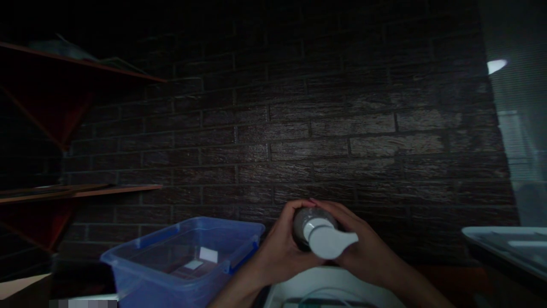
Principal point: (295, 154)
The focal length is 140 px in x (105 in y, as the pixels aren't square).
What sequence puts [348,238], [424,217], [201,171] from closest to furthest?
[348,238] < [424,217] < [201,171]

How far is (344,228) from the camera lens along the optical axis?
20.4 cm

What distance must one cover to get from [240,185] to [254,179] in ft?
0.227

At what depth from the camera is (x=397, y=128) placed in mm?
484

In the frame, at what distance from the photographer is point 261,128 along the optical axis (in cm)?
56.1

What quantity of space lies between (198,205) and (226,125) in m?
0.474

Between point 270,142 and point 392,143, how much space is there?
456 millimetres

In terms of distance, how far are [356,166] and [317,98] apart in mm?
377

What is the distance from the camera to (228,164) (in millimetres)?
573

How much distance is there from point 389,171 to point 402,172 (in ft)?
0.128

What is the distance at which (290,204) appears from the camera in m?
0.224

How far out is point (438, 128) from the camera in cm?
46.4

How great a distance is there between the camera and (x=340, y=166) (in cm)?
50.7

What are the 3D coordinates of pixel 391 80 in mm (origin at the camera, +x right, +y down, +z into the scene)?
(348, -360, 493)

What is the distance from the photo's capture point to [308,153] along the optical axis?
52.7cm

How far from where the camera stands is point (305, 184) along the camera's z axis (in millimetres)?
519

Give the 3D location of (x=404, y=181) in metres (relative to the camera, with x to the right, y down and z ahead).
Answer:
(0.379, 0.123, 0.472)

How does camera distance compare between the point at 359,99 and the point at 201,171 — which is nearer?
the point at 359,99

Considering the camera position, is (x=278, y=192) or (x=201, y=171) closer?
(x=278, y=192)

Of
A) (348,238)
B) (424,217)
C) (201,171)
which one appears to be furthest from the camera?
(201,171)

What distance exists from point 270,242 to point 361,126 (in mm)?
515

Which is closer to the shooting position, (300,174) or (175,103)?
(300,174)

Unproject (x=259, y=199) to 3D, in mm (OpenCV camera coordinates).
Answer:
(-149, 237, 545)
